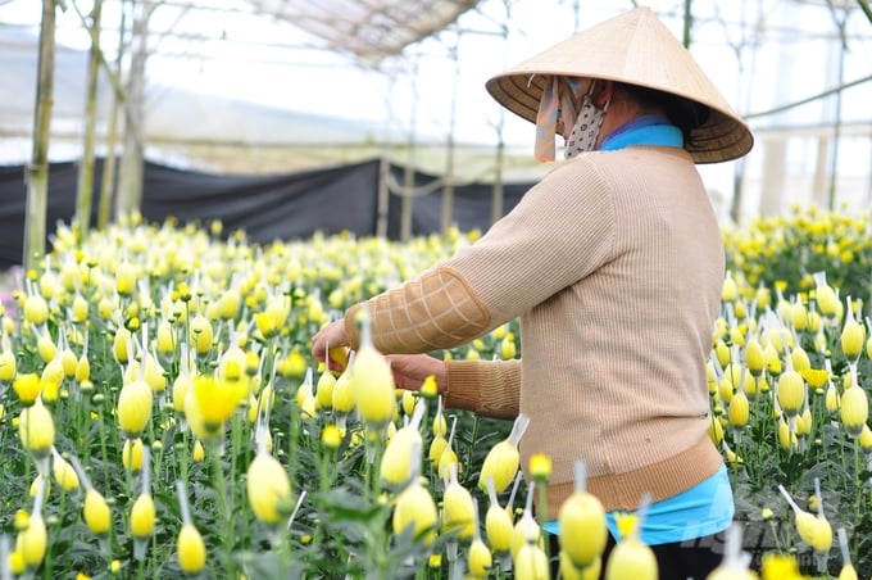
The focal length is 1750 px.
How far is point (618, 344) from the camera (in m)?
2.70
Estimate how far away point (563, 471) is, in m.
2.73
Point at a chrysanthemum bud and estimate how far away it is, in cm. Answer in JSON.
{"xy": [372, 383], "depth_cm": 207.6}
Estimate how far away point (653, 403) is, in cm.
269.8
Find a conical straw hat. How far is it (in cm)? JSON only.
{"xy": [631, 64], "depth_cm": 278.0}
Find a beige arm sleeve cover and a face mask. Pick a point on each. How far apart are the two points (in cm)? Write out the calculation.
Beige arm sleeve cover: at (422, 315), depth ≈ 266.6 cm
Face mask: at (585, 127), depth ≈ 288.1 cm
Difference in the image plane ≈ 40.5 cm
Depth difference = 288.1 - 266.6 = 21.5 cm
Total distance = √(difference in the image plane² + depth difference²) = √(40.5² + 21.5²) = 45.9 cm
